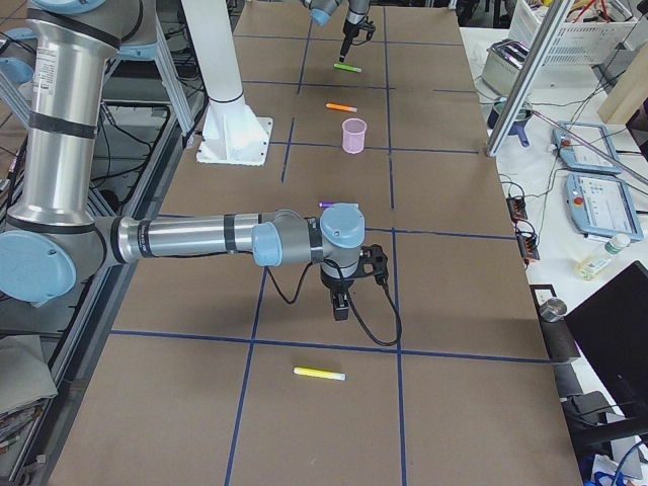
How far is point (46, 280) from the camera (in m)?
0.56
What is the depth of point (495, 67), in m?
1.78
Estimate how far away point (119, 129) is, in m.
2.59
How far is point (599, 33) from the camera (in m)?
1.85
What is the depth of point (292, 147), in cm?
147.4
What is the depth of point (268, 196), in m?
1.32
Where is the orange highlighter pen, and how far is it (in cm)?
(330, 105), 161.4 cm
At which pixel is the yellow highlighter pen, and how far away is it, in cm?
(304, 372), 97.1 cm
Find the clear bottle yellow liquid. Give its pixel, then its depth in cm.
(589, 267), 121.0 cm
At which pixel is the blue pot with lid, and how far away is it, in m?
(524, 113), 1.636 m
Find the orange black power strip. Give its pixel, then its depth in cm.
(528, 242), 129.0 cm
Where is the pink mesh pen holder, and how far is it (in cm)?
(353, 136), 138.3 cm
